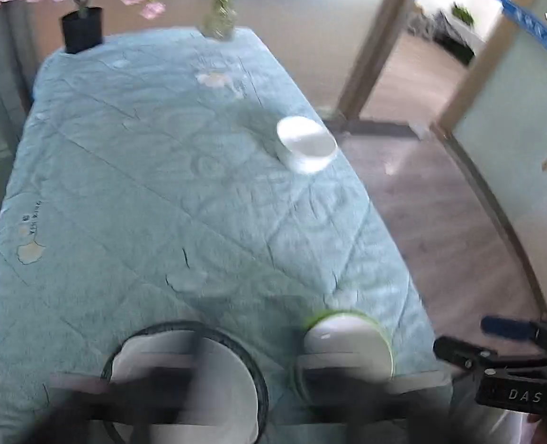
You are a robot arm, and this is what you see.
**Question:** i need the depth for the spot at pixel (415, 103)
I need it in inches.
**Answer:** Approximately 71.4 in.

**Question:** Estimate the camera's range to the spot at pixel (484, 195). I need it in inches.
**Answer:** Approximately 58.0 in.

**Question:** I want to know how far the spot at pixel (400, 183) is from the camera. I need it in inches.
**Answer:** Approximately 49.5 in.

